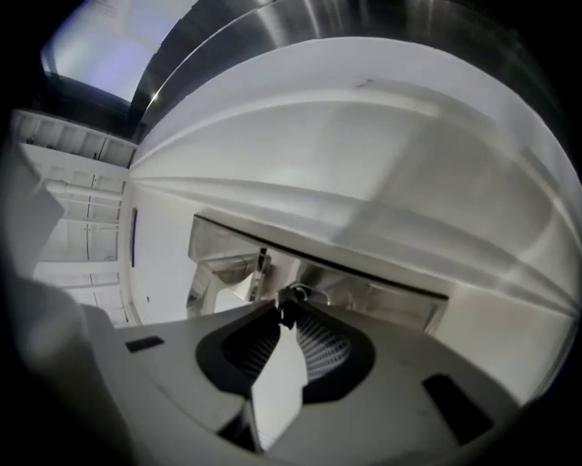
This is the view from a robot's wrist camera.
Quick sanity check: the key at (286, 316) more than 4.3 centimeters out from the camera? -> yes
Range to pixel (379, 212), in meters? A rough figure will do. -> Looks like 0.07 meters.
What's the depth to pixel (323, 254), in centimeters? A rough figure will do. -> Approximately 12 centimeters.
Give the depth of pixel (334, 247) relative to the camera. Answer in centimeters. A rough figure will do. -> Approximately 11 centimeters.
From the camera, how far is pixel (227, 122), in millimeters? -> 105 millimeters, roughly.
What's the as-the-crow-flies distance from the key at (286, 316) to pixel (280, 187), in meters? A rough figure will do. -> Just about 0.10 meters.
